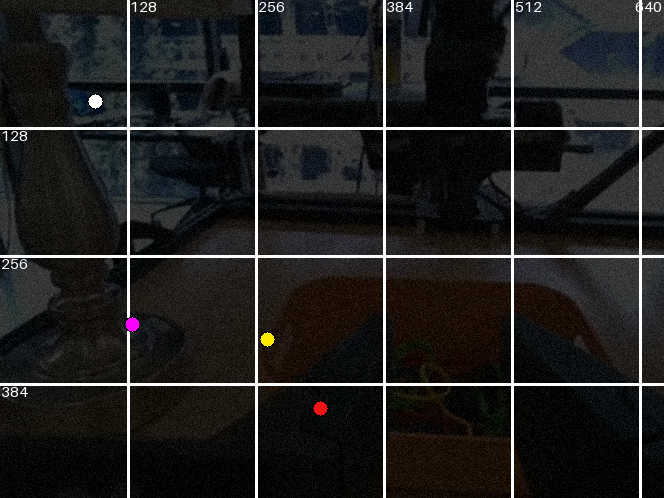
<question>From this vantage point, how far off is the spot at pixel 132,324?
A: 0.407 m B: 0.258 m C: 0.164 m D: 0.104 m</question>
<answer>A</answer>
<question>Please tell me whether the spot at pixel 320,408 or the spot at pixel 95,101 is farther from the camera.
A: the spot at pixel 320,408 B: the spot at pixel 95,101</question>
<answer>B</answer>
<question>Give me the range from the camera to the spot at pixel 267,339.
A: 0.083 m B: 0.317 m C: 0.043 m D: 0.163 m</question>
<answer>B</answer>
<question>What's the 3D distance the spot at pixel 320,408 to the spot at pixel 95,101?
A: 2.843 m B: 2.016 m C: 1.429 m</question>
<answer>A</answer>
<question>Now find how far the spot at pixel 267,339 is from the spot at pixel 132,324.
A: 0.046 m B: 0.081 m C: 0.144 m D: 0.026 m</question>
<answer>C</answer>
